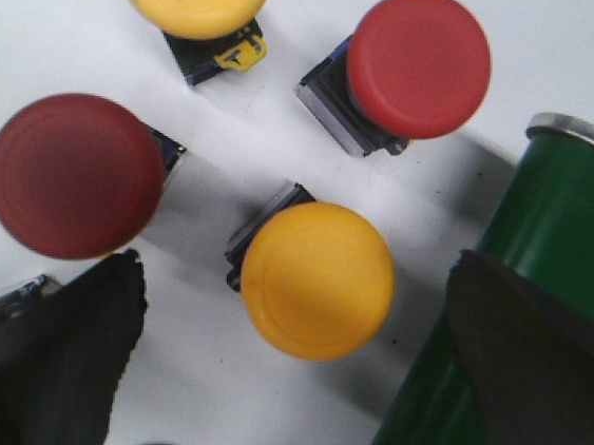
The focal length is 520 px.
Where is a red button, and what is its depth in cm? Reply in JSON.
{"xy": [419, 57], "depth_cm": 13.3}
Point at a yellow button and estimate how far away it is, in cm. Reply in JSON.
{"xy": [318, 271], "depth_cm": 12.7}
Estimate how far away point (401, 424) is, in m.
0.143
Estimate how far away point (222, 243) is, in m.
0.199
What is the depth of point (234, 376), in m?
0.199
